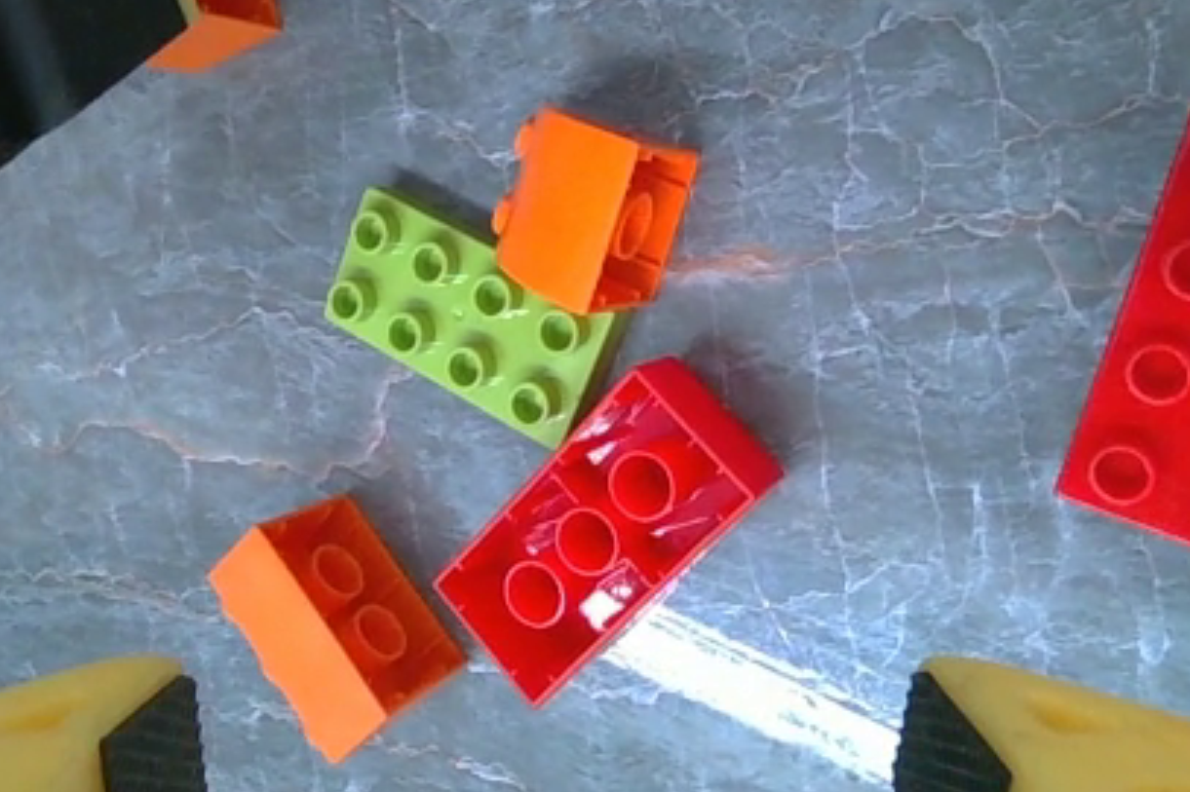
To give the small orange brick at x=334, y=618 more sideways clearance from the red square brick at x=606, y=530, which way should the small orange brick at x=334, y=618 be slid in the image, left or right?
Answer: Left.
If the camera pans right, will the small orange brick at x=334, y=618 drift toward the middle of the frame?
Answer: No.
